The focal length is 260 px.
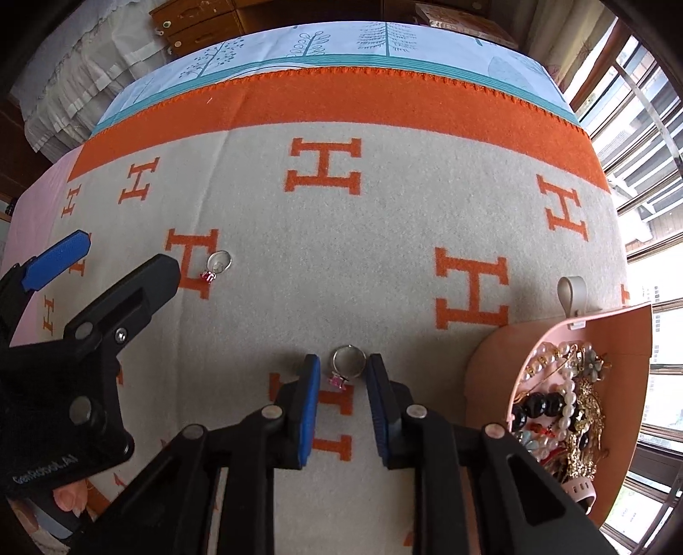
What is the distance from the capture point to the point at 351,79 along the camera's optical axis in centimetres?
15.9

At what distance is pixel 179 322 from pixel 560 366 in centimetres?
23.1

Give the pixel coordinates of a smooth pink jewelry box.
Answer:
(598,337)

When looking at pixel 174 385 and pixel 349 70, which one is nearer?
pixel 174 385

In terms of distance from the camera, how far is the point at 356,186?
0.143 meters

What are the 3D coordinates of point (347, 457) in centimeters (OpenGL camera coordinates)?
(0.3, -8.9, -12.2)

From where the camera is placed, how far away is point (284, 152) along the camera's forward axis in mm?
151

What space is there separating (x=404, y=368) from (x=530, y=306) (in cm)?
8.5

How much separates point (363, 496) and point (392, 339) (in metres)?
0.096

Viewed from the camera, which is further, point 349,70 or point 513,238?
point 349,70

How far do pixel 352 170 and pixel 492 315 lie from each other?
117mm

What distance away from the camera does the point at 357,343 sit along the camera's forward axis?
13.1 cm

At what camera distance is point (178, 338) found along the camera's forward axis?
13.8cm

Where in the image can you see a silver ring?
(348, 363)

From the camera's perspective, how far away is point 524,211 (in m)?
0.133

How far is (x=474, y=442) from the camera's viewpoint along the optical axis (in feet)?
0.212

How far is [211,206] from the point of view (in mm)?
149

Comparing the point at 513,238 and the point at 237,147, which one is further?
the point at 237,147

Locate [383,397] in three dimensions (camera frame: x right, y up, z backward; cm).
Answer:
(1.4, -3.6, -8.6)
